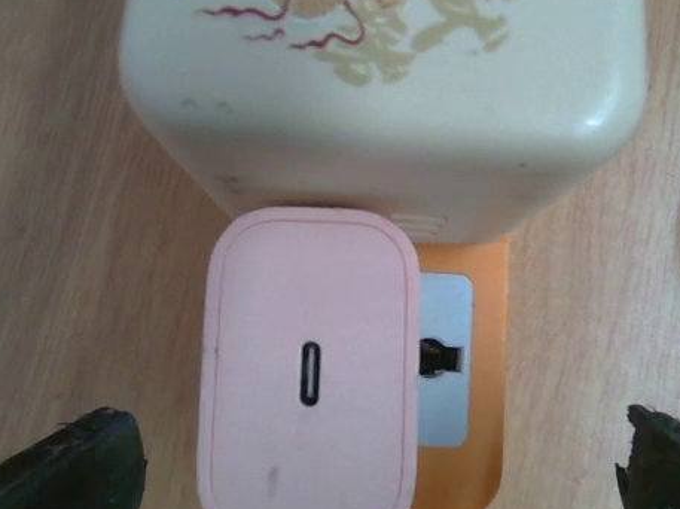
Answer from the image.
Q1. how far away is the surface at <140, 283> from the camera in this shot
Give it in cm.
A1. 15.0 centimeters

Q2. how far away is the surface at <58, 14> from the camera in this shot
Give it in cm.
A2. 15.9 centimeters

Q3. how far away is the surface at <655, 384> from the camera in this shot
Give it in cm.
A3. 14.2 centimeters

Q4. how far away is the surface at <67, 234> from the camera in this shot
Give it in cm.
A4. 15.2 centimeters

